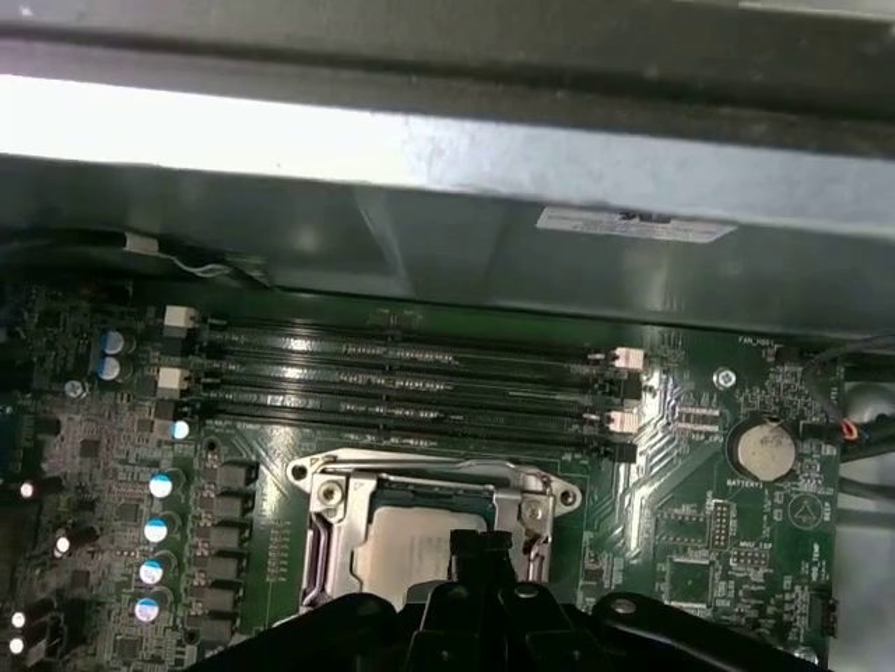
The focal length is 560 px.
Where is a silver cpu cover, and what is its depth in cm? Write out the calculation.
Pixel: (378, 531)
Edges: (307, 529), (552, 525)
Apparent span = sqrt((552 - 307)^2 + (529 - 525)^2) = 245 px
True span: about 8.3 cm
Distance = focal length * true span / apparent span = 560 * 8.3 / 245 = 19.0 cm
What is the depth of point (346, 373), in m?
0.194
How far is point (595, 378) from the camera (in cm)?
19.1
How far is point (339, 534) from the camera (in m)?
0.187
